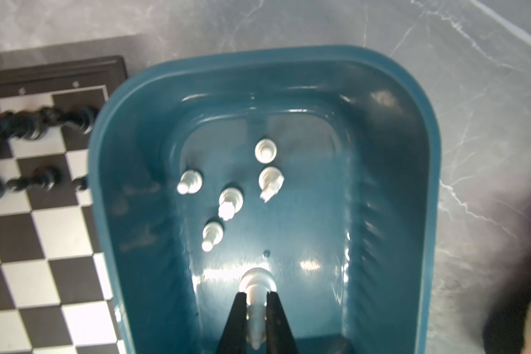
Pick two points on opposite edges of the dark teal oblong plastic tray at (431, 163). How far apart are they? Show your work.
Physical size ~ 16.4 cm
Opposite edges: (93, 211), (437, 211)
Size in the image = 437 - 93 = 344 px
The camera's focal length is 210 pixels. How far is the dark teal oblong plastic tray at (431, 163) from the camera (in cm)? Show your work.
Depth = focal length * physical size / size in the image = 210 * 16.4 / 344 = 10.0 cm
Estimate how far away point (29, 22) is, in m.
0.15
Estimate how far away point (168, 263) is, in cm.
15.5
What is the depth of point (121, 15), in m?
0.14
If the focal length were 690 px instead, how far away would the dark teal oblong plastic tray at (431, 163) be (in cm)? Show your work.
Depth = focal length * physical size / size in the image = 690 * 16.4 / 344 = 32.9 cm
